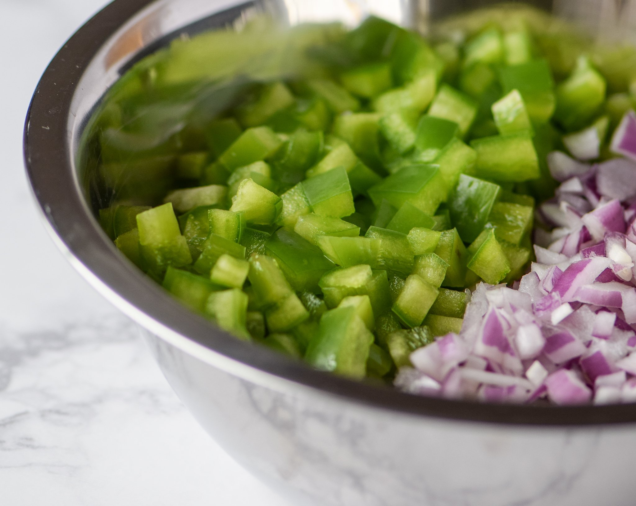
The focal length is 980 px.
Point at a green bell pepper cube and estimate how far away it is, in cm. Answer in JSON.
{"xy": [412, 188], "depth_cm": 20.4}
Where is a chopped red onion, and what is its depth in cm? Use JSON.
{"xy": [565, 166], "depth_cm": 23.1}
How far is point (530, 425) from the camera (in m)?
0.145
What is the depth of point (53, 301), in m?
0.224
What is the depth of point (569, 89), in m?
0.244
